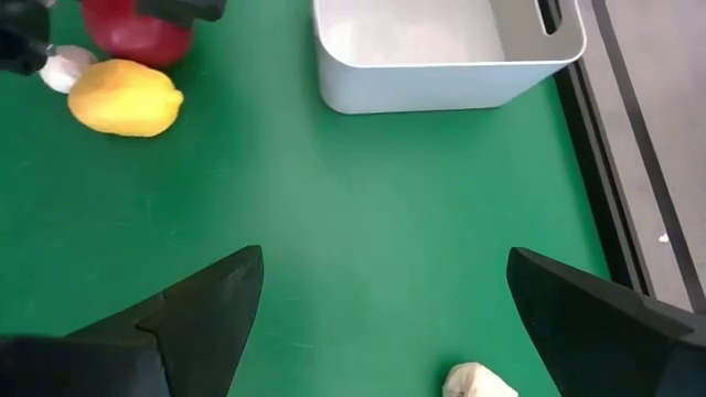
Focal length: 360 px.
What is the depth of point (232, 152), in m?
0.28
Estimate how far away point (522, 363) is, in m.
0.28
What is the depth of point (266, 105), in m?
0.29
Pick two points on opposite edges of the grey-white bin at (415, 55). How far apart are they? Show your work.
Actual size ≈ 18.8 cm
Edge pixels: (317, 56), (579, 56)
Size in pixels = 579 - 317 = 262 px
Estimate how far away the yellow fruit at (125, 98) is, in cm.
24.0
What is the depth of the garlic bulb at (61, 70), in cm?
25.5
